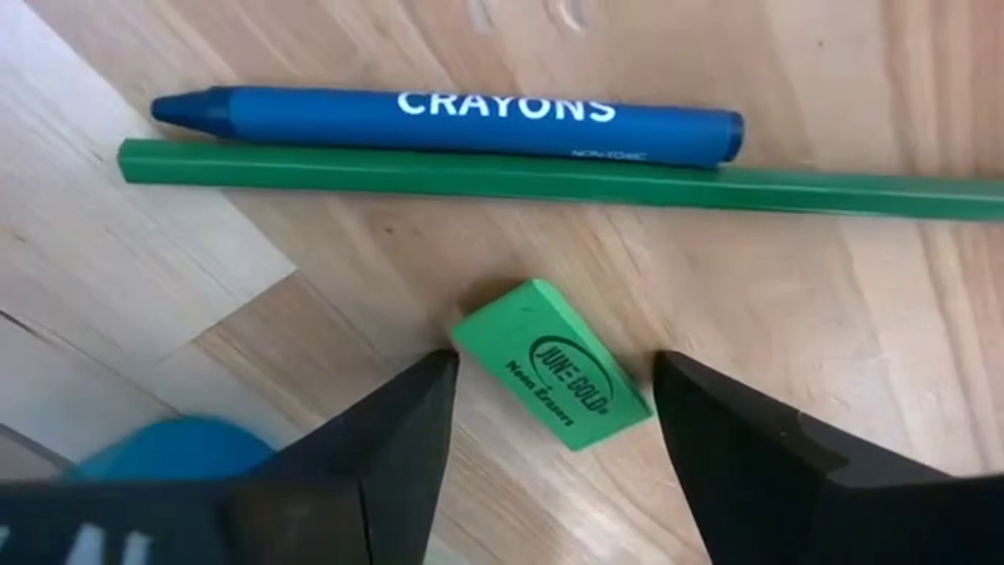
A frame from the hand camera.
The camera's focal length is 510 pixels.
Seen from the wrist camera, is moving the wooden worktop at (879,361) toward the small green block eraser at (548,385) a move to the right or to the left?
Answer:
left
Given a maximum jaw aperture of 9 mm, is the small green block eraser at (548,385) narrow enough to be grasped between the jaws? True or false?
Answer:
false
